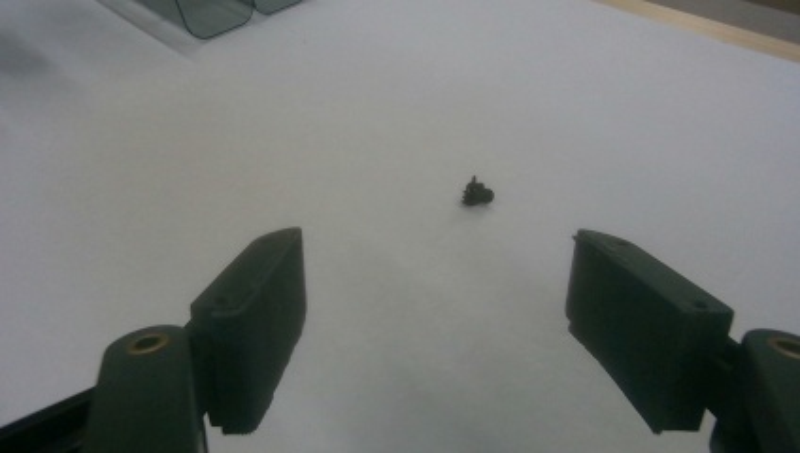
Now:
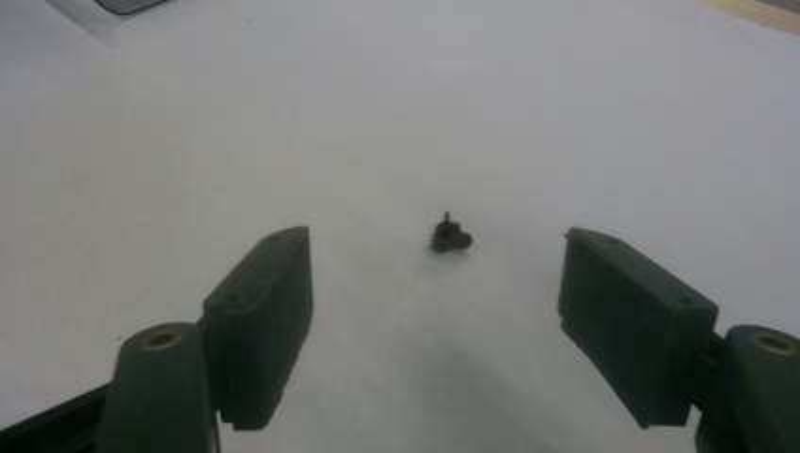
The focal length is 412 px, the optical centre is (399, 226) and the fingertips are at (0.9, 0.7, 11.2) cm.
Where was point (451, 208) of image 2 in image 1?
[476, 174]
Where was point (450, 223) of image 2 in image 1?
[476, 183]
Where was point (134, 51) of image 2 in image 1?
[215, 66]
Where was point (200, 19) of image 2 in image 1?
[264, 41]
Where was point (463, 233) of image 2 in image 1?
[487, 190]
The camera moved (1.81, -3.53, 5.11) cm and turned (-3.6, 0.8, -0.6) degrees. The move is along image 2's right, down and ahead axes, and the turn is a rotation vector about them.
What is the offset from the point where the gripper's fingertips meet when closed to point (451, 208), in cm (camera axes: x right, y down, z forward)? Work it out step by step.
Match in image 1: (476, 174)
Lens distortion: small
Corrected for the turn = (476, 174) rotated by (3.6, -0.8, 0.6) degrees = (471, 148)
Disparity in y = 148 - 208 = -60 px
Pixels from centre = 148 - 226 = -78 px
Depth = (focal length * move down - pixels from centre * move ahead) / disparity = (412 * (-3.53) - (-78) * 5.11) / (-60) = (-1454.36 - (-398.58)) / (-60) = -1055.78 / (-60) = 17.6 cm
Right of the camera = (x - centre x) * depth / focal length = (451 - 399) * 17.6 / 412 = 2.2 cm
Down from the camera = (y - centre y) * depth / focal length = (208 - 226) * 17.6 / 412 = -0.8 cm
From the fingertips = (right, down, depth) - fingertips = (2.2, -0.8, 17.6) - (0.9, 0.7, 11.2) = (1.3, -1.5, 6.4) cm
Between the fingers? no
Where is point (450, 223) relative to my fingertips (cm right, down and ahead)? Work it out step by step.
Match in image 1: (476, 183)
Lens distortion: small
Corrected for the turn = (476, 183) rotated by (3.6, -0.8, 0.6) degrees = (471, 158)
Disparity in y = 158 - 223 = -65 px
Pixels from centre = 158 - 226 = -68 px
Depth = (focal length * move down - pixels from centre * move ahead) / disparity = (412 * (-3.53) - (-68) * 5.11) / (-65) = (-1454.36 - (-347.48)) / (-65) = -1106.88 / (-65) = 17.0 cm
Right of the camera = (x - centre x) * depth / focal length = (450 - 399) * 17.0 / 412 = 2.1 cm
Down from the camera = (y - centre y) * depth / focal length = (223 - 226) * 17.0 / 412 = -0.1 cm
From the fingertips = (right, down, depth) - fingertips = (2.1, -0.1, 17.0) - (0.9, 0.7, 11.2) = (1.2, -0.8, 5.8) cm
Between the fingers? no
